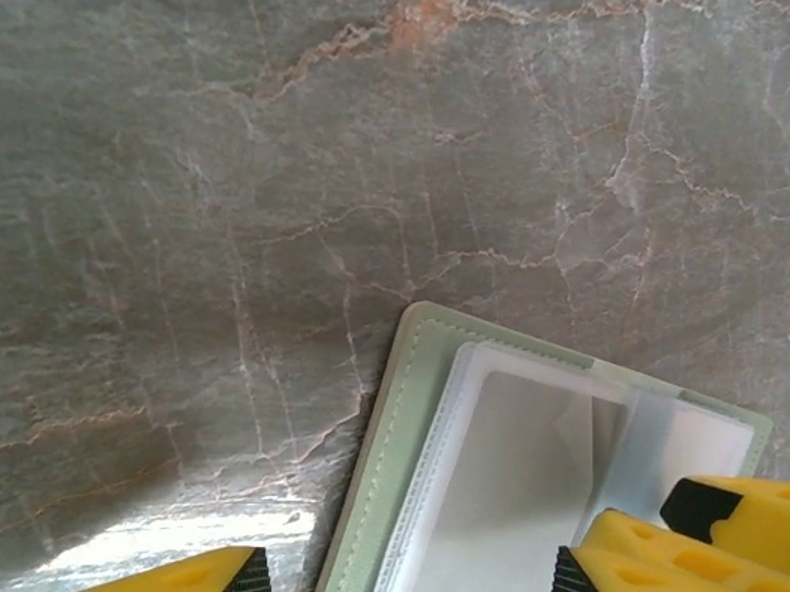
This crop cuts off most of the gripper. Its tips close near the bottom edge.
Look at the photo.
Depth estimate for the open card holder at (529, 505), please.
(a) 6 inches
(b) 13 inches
(a)
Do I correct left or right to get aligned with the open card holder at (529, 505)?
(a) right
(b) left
(a)
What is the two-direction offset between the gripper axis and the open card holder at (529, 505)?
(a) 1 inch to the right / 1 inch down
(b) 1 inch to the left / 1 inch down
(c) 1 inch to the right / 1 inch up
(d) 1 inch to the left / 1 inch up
(a)
